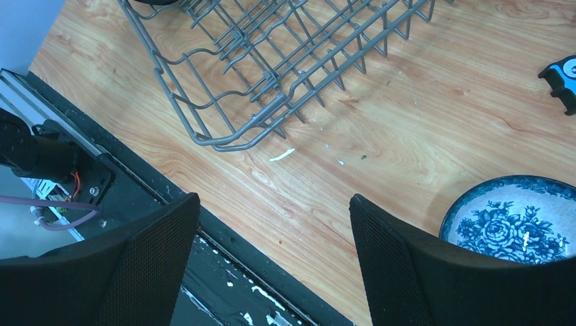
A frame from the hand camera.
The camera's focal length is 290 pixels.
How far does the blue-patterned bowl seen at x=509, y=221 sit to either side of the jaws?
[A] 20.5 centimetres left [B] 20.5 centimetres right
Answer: B
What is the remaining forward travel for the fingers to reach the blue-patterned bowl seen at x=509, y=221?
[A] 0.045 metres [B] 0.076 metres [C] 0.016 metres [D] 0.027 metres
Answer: A
